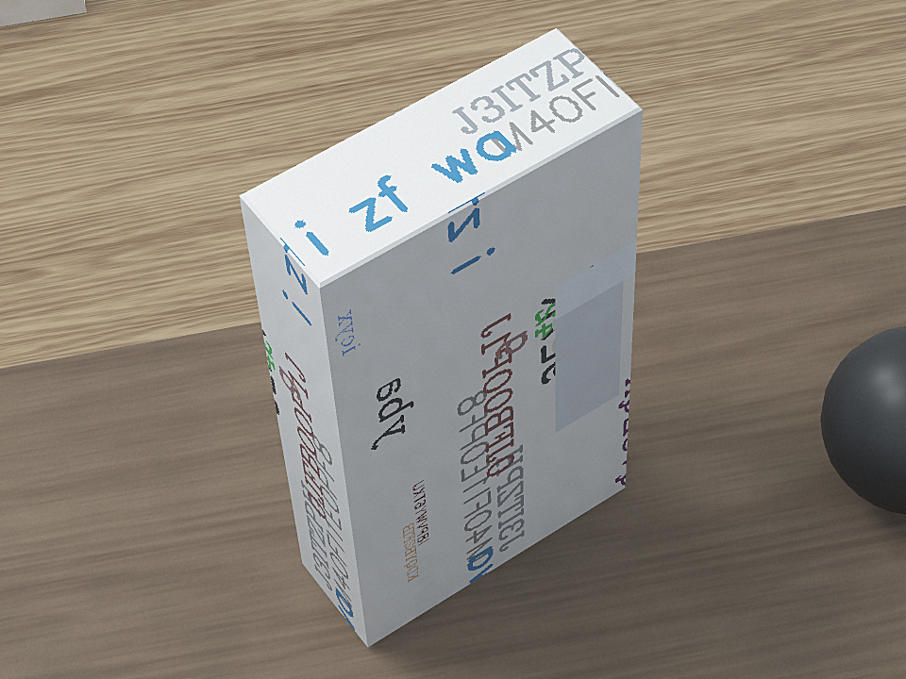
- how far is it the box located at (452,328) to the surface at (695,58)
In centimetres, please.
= 151.3
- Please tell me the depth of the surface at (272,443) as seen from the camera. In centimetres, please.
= 69.5
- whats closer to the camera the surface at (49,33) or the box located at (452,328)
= box located at (452,328)
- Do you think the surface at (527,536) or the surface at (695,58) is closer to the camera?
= surface at (527,536)
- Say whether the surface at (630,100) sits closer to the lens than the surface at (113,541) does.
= yes
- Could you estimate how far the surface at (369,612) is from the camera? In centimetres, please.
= 63.4
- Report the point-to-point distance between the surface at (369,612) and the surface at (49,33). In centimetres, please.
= 154.0
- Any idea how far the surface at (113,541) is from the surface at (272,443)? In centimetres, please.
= 5.9
